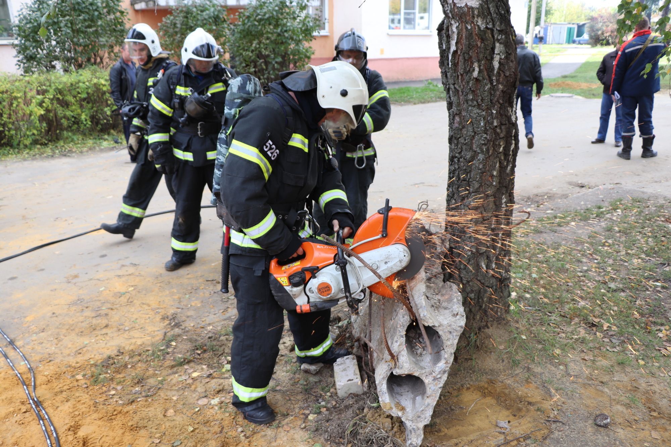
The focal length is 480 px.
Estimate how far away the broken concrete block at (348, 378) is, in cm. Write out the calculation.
Edge pixels: (339, 357), (347, 395)
Real size ≈ 24.3 cm
Apparent size = √((347 - 339)² + (395 - 357)²) = 39 px
Depth = focal length · real size / apparent size = 480 · 24.3 / 39 = 299.1 cm
